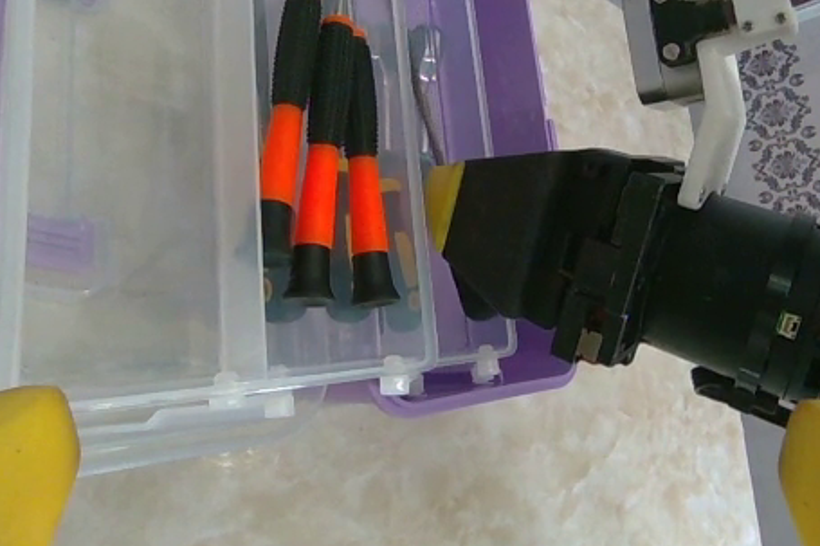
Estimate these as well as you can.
Input: Estimate how far the orange-and-black screwdriver at (298, 35) sits to the left or right of the gripper tips. (in inches) Tell me briefly.
Output: Estimate: 1.7 in left.
Input: Teleop check — nudging the hand 15 in forward, would it still be short of the orange-and-black screwdriver at (298, 35)?
Output: No
Input: What is the up/down distance the TCP must travel in the tool frame to align with the orange-and-black screwdriver at (298, 35)? (in inches) Tell me briefly.
Output: Target offset 0.5 in up.
